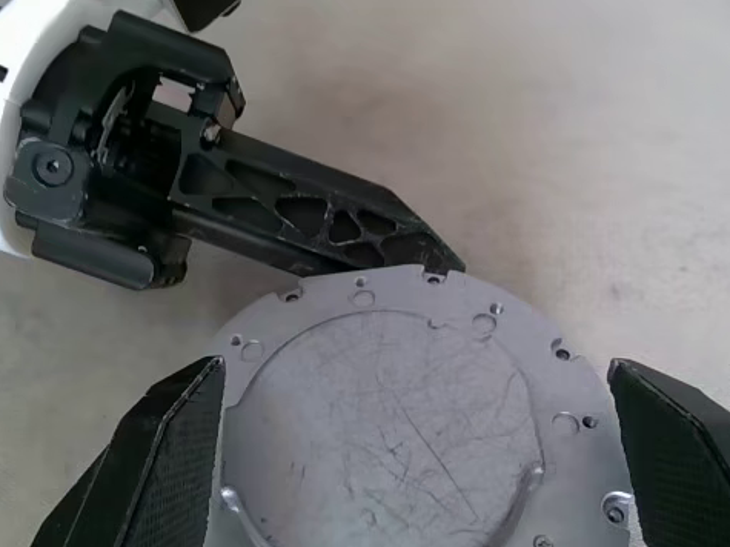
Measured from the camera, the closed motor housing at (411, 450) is 9.7 cm away.
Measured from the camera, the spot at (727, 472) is 7.0 cm away.
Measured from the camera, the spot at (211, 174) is 10.8 cm away.
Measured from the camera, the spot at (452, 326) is 10.9 cm away.
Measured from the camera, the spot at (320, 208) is 10.5 cm away.
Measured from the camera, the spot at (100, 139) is 10.2 cm away.
